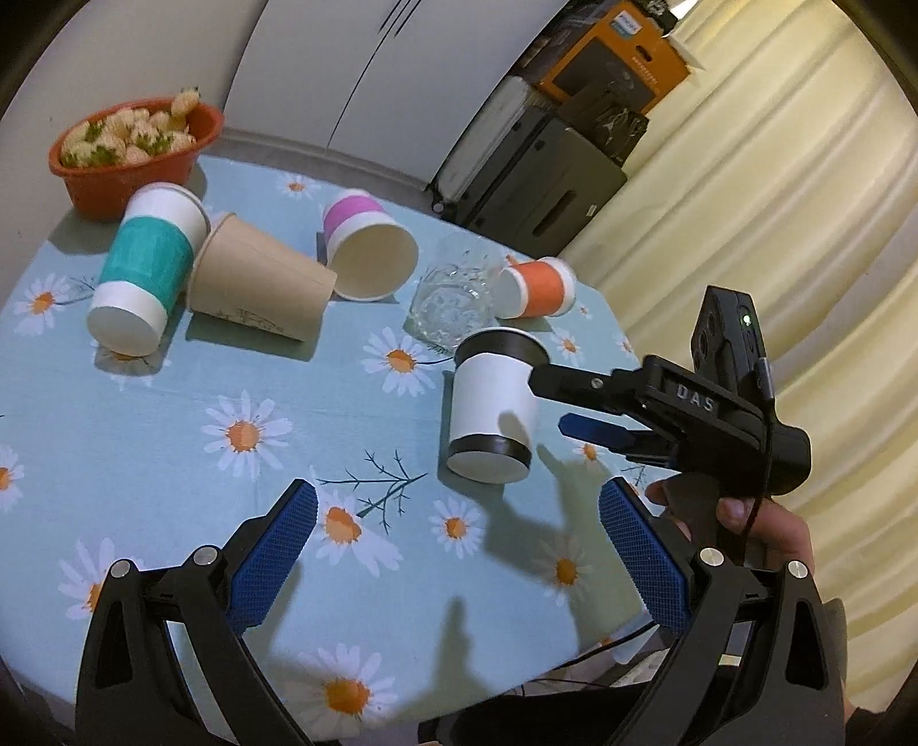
Prompt: Mirror the photo across its vertical centre line. From the white cup @ (495, 405), which way is the brown cup @ (246, 278) now, left or right?
Response: right

Prompt: Looking at this photo's reflection in a mirror, which side of the picture is the brown cup @ (246, 278) on, right or left?
Response: right

